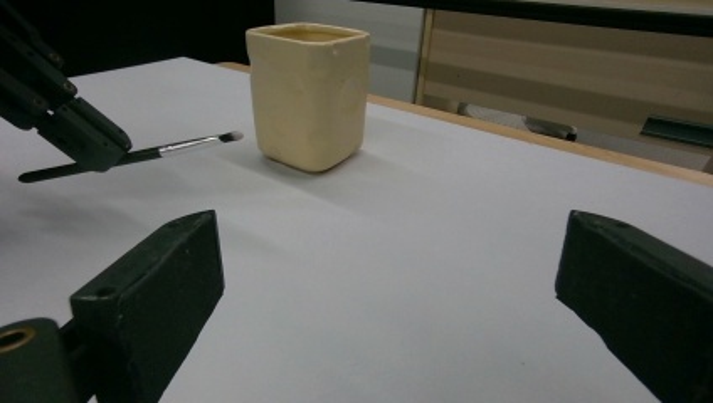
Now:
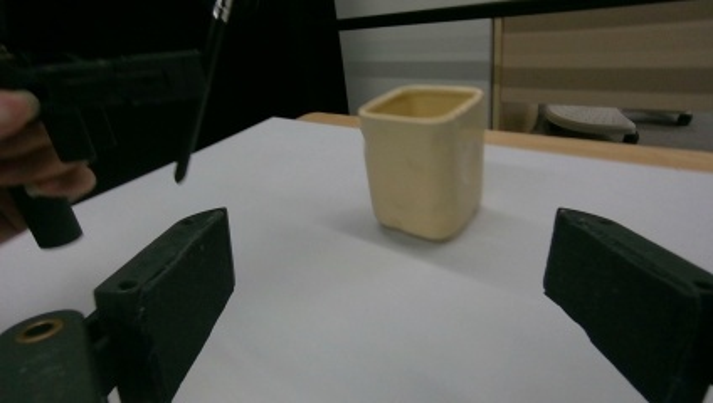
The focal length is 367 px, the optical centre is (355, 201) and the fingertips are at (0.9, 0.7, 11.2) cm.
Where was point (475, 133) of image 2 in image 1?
[356, 72]
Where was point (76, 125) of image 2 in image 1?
out of view
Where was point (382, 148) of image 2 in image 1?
[265, 68]
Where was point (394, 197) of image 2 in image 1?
[275, 123]
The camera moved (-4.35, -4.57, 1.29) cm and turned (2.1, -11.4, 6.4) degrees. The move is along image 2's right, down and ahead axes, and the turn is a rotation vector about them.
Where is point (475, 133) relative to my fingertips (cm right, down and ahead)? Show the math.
Same point in image 1: (356, 72)
Lens distortion: small
Corrected for the turn = (356, 72) rotated by (-2.1, 11.4, -6.4) degrees = (416, 82)
Shift in x = 416 - 475 = -59 px
Pixels from centre = 416 - 355 = 61 px
Depth = (focal length * move right - pixels from centre * move ahead) / shift = (367 * (-4.35) - 61 * 1.29) / (-59) = (-1596.45 - 78.69) / (-59) = -1675.14 / (-59) = 28.4 cm
Right of the camera = (x - centre x) * depth / focal length = (475 - 355) * 28.4 / 367 = 9.3 cm
Down from the camera = (y - centre y) * depth / focal length = (133 - 201) * 28.4 / 367 = -5.3 cm
From the fingertips = (right, down, depth) - fingertips = (9.3, -5.3, 28.4) - (0.9, 0.7, 11.2) = (8.4, -6.0, 17.2) cm
Would closing now pinch that exact spot? no
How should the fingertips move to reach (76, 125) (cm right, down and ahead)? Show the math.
Same point in image 1: out of view, so can't triangulate
Estimated depth ≈ 18.6 cm
Right of the camera ≈ -14.3 cm
Down from the camera ≈ -3.9 cm
From the fingertips = (right, down, depth) - fingertips = (-14.3, -3.9, 18.6) - (0.9, 0.7, 11.2) = (-15.2, -4.6, 7.4) cm
Would closing now pinch that exact spot? no
